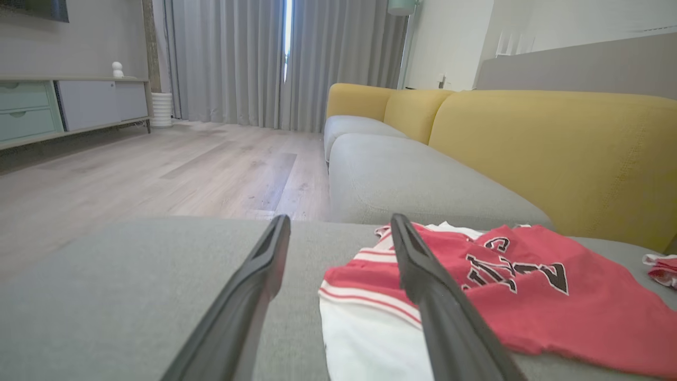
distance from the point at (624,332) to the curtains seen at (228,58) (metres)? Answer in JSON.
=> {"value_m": 3.92}
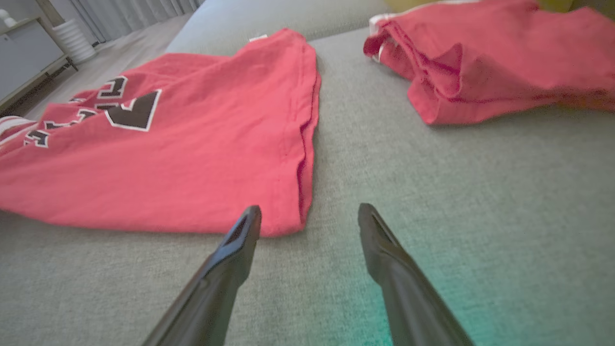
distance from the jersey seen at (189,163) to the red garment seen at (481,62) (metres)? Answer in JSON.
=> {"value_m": 0.19}
